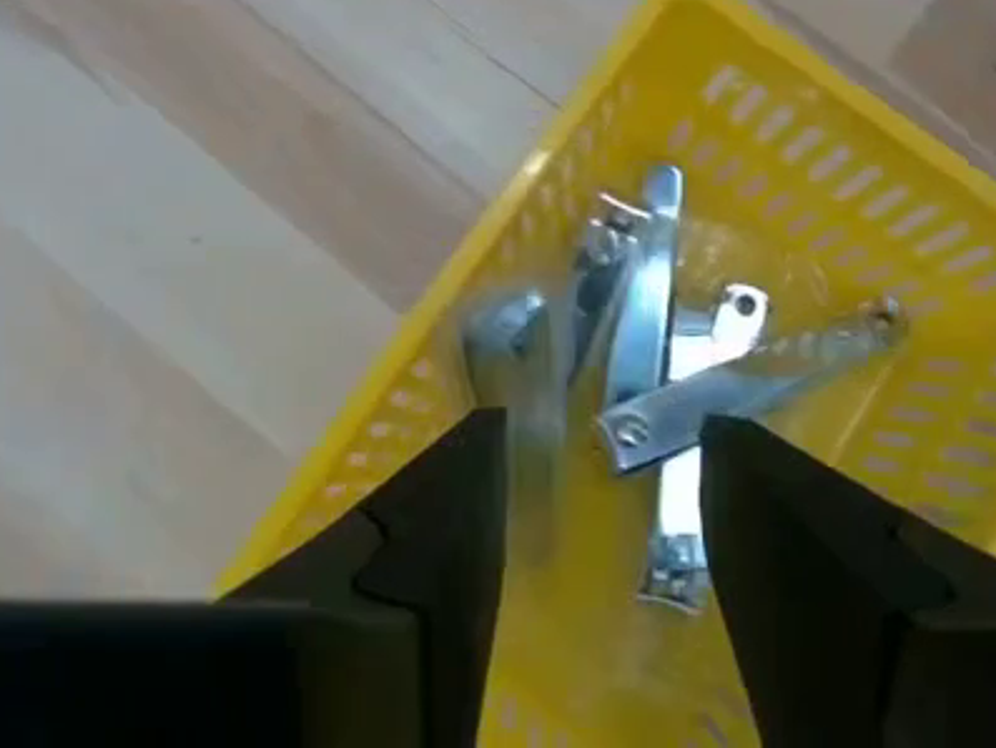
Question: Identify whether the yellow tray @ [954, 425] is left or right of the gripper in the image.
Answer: right

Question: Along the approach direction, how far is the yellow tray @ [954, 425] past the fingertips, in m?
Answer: around 0.060m

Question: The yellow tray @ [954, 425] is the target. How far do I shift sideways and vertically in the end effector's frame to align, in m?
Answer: 0.082m right / 0.032m down

